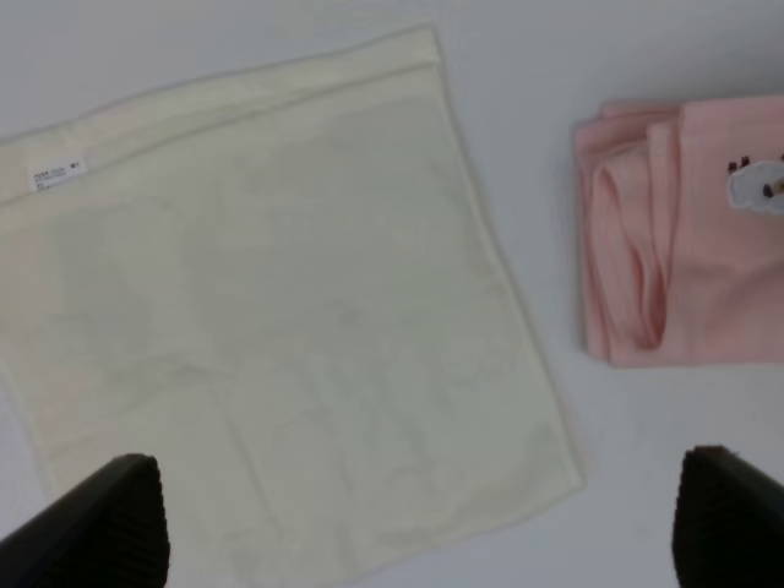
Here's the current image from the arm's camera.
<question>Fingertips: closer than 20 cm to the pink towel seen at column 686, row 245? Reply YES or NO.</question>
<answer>NO.</answer>
